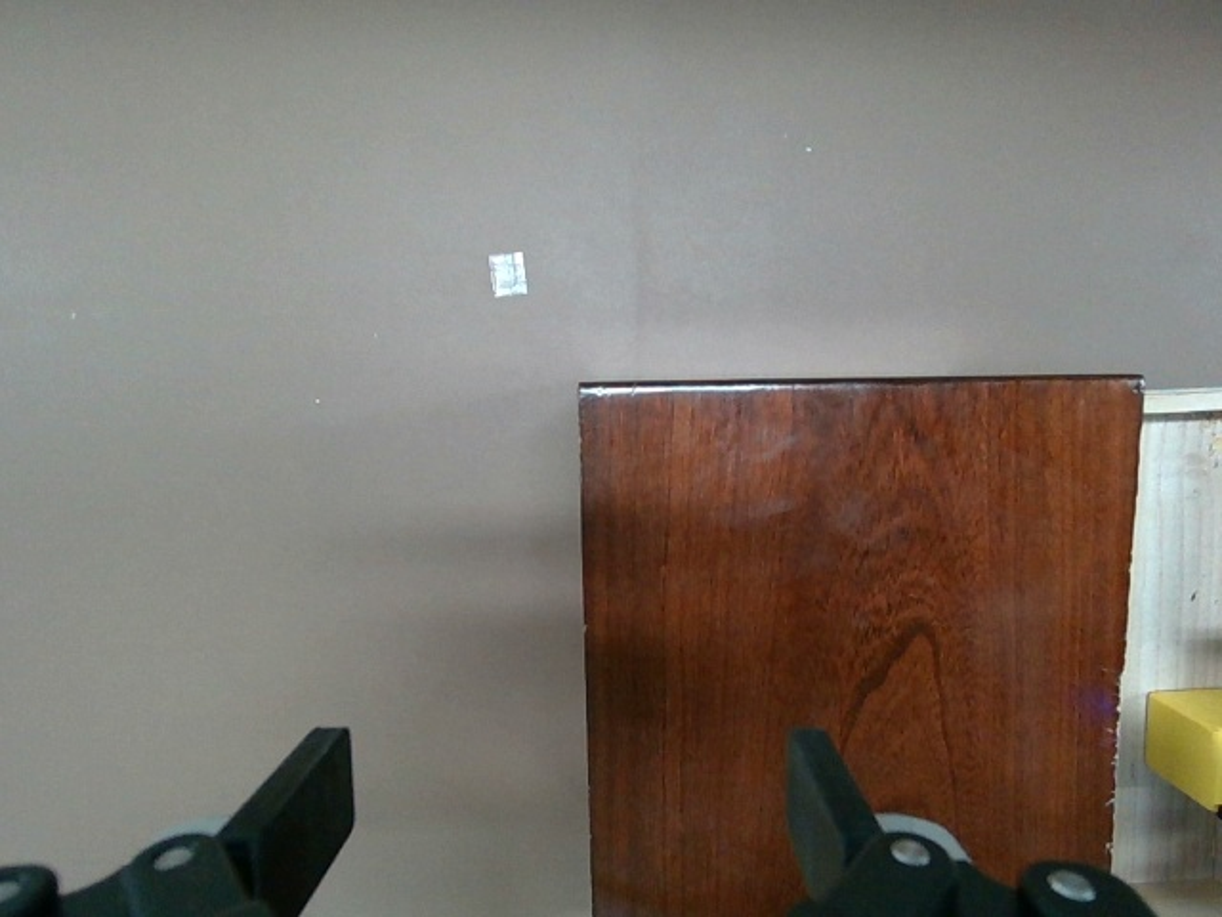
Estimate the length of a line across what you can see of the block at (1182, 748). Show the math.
Actual span ~ 5.7 cm
Opposite edges: (1182, 690), (1182, 791)
Apparent span = 791 - 690 = 101 px
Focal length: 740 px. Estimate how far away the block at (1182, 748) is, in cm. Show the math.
Distance = focal length * actual span / apparent span = 740 * 5.7 / 101 = 41.8 cm
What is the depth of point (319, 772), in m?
0.135
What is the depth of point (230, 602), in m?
0.549
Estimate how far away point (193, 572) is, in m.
0.546
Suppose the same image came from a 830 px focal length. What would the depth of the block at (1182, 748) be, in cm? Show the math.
Distance = focal length * actual span / apparent span = 830 * 5.7 / 101 = 46.8 cm
